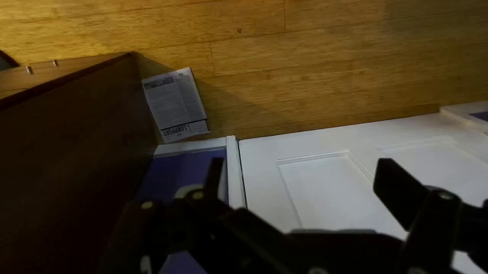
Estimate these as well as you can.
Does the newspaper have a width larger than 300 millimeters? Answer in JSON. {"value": false}
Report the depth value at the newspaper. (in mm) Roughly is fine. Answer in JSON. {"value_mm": 1132}
